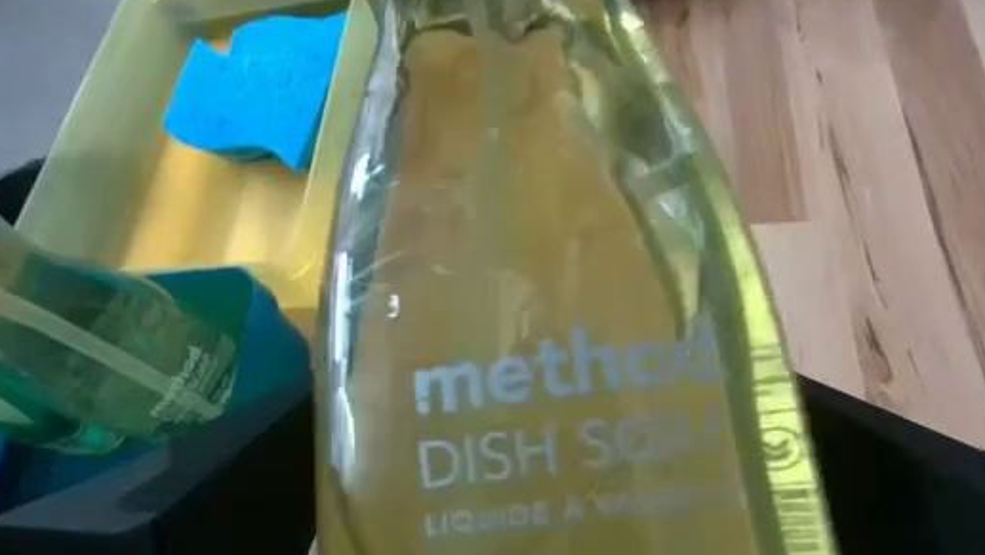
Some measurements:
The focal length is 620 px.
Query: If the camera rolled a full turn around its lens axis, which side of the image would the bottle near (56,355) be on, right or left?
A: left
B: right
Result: A
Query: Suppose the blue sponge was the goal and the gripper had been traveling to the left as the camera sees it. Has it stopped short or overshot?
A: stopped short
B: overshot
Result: A
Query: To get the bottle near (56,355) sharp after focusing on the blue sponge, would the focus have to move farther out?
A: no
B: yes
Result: A
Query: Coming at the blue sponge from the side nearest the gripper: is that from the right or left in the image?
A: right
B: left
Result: A
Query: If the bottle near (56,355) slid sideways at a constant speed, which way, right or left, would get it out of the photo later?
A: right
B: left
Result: A
